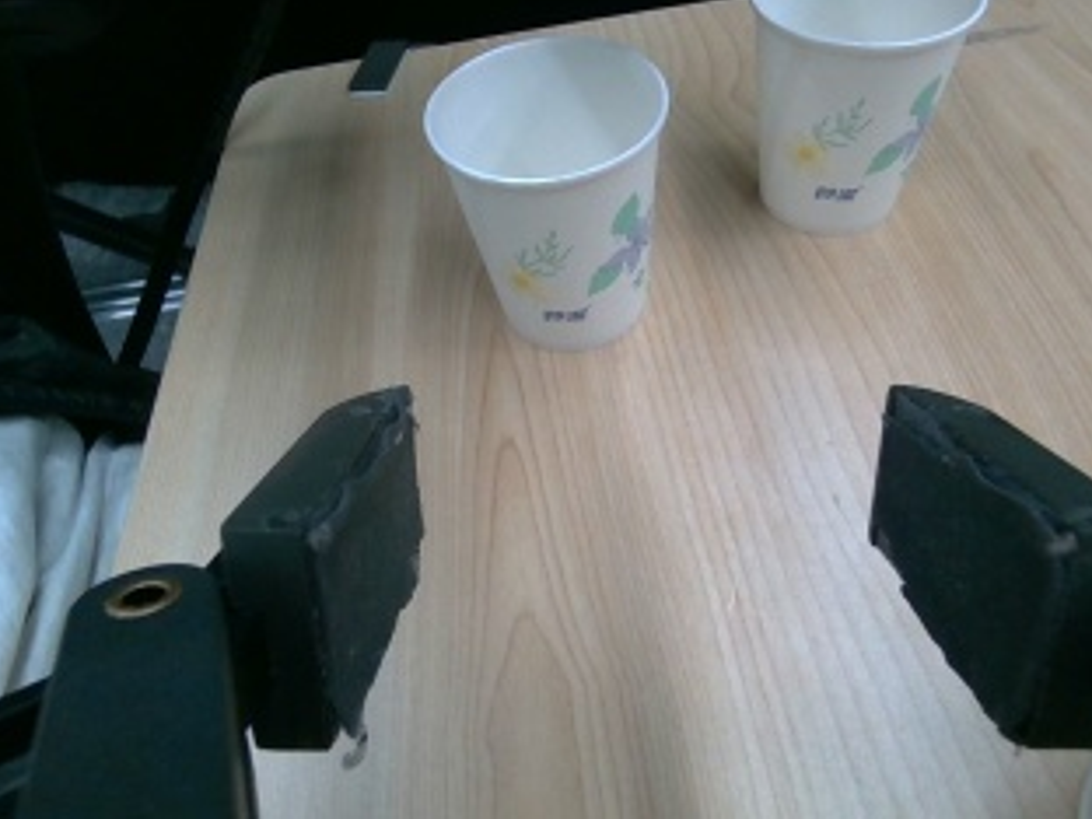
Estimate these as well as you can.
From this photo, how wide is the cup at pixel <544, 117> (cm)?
5.8 cm
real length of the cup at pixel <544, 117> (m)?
0.093 m
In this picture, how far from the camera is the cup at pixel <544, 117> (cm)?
24.7 cm
